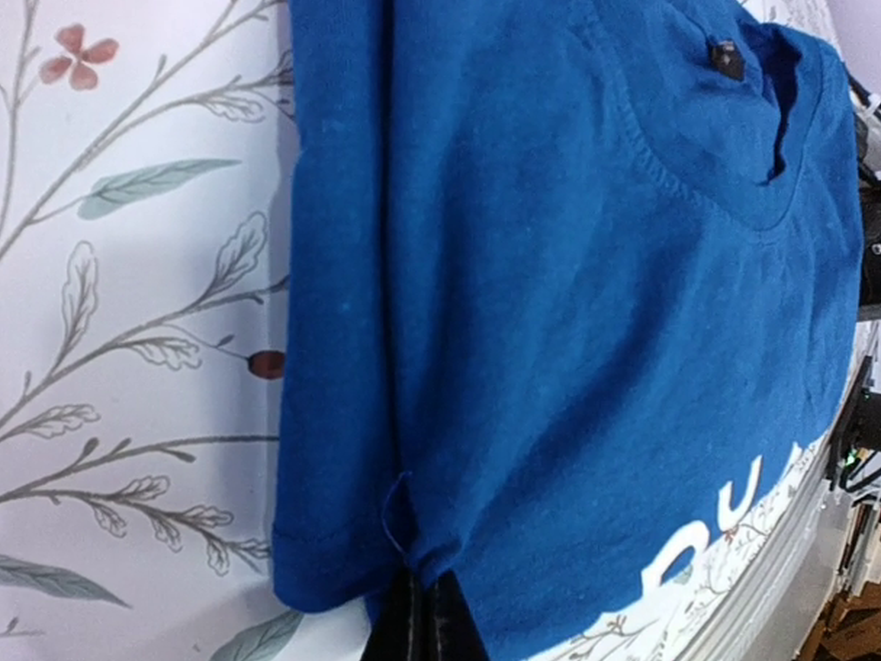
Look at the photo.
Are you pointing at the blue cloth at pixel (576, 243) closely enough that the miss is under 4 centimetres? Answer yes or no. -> no
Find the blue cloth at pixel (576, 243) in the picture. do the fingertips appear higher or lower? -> The fingertips are lower in the picture.
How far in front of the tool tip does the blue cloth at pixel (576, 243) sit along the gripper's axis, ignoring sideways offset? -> Close to 2.3 inches.
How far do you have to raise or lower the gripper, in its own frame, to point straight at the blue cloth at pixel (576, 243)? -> It's 2.2 inches up.
